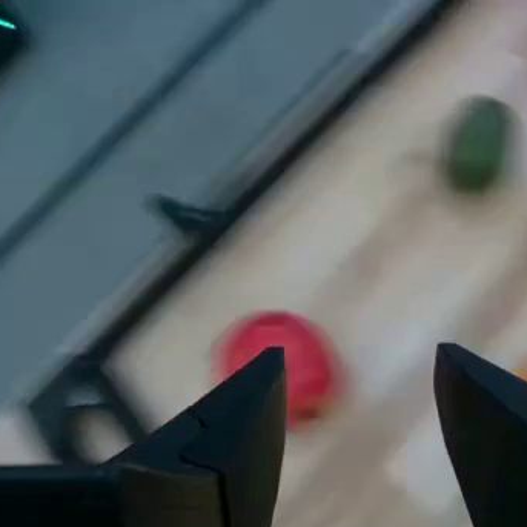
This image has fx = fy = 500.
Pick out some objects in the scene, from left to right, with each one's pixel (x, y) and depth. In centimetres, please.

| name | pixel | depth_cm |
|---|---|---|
| red round object | [312, 371] | 31.2 |
| dark green oval object | [478, 143] | 35.6 |

